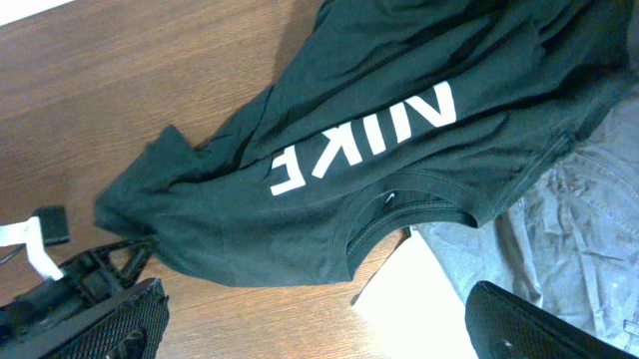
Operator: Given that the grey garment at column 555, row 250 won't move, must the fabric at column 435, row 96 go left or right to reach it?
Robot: Right.
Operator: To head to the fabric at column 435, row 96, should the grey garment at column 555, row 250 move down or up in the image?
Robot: Up.
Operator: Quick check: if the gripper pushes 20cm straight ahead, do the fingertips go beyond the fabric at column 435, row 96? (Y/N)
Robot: N.
